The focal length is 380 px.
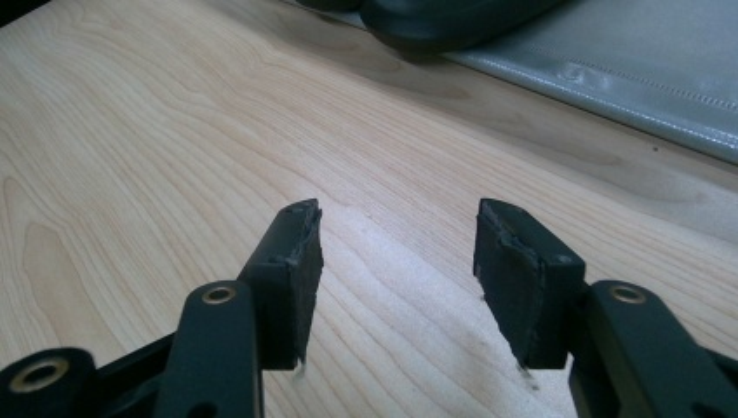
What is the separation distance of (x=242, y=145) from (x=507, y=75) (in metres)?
0.16

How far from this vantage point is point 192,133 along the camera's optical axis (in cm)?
24.2

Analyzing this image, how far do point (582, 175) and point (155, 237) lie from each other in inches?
8.42

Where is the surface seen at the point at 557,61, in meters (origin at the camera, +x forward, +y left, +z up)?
(0.207, -0.104, 0.081)

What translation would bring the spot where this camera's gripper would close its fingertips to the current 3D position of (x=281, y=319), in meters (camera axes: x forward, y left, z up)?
(-0.038, 0.026, -0.015)

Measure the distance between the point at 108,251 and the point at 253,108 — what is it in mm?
117

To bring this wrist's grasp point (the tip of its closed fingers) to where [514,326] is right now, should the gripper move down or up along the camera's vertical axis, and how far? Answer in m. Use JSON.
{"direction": "down", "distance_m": 0.019}

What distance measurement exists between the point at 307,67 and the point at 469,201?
153 millimetres

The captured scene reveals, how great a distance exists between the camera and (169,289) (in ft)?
0.59

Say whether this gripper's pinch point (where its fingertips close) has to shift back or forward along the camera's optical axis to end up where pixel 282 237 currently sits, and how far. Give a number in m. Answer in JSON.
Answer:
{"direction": "back", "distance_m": 0.031}

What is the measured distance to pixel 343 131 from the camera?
217 millimetres

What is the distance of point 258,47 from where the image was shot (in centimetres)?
28.3

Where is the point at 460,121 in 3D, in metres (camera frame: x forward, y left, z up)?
(0.204, -0.050, 0.047)

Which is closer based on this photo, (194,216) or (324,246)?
(324,246)

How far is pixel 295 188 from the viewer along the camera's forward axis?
20.0 centimetres

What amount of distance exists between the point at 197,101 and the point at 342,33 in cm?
11.2

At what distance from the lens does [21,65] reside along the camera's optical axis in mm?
340

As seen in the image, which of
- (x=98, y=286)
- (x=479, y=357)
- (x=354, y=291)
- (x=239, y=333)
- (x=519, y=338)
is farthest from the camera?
(x=98, y=286)

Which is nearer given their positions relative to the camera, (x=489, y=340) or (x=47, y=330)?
(x=489, y=340)

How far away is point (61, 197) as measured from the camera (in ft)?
0.76

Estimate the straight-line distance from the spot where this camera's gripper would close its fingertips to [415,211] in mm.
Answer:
67

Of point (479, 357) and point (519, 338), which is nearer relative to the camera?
point (519, 338)

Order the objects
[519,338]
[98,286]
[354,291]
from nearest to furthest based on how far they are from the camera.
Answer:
[519,338], [354,291], [98,286]

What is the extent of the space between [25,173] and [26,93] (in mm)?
107

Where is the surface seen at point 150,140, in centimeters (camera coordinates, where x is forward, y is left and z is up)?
(24.6, 14.2, 4.5)

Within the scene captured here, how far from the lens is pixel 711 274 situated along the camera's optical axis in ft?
0.46

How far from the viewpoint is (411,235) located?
171 mm
